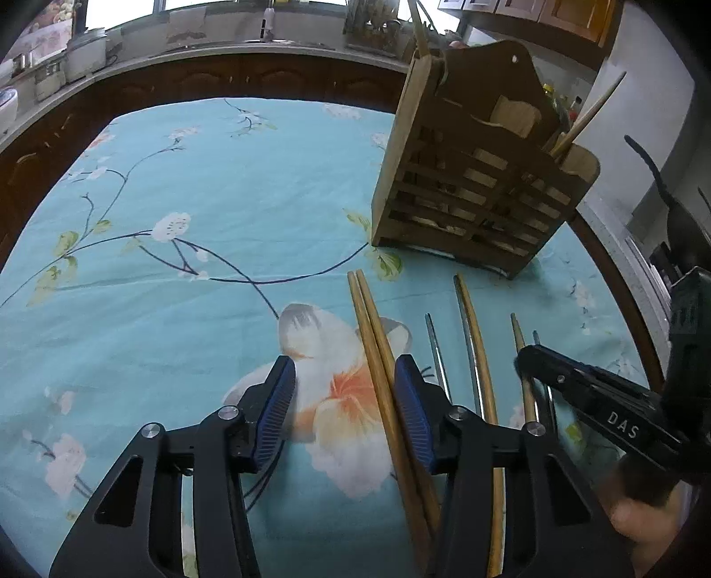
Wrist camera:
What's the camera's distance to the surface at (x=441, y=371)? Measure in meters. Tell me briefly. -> The surface at (x=441, y=371) sits about 0.150 metres away.
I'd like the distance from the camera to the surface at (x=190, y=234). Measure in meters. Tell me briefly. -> Maybe 0.170 metres.
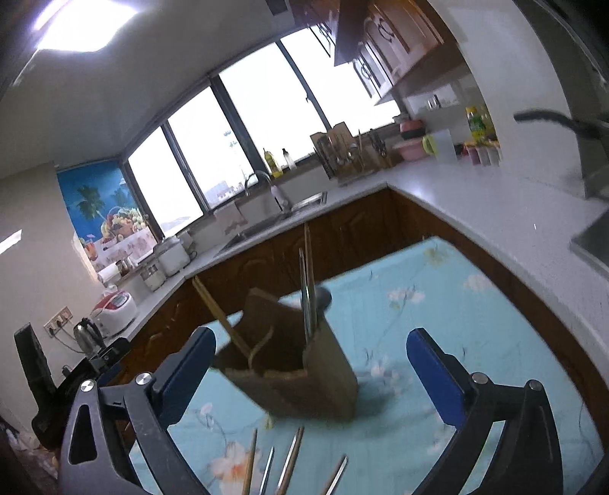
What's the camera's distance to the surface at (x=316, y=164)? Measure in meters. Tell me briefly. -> The surface at (x=316, y=164) sits about 1.631 metres away.
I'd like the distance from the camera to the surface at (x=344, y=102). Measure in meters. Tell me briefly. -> Maybe 1.552 metres.
